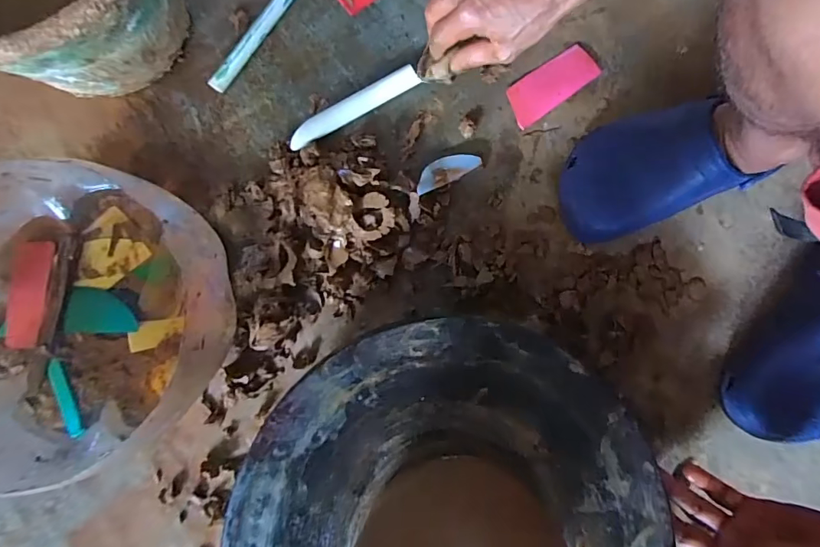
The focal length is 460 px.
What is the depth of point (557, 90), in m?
0.51
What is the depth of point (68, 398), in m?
0.41
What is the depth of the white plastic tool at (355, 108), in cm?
48.1
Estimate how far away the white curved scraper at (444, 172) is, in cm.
47.9
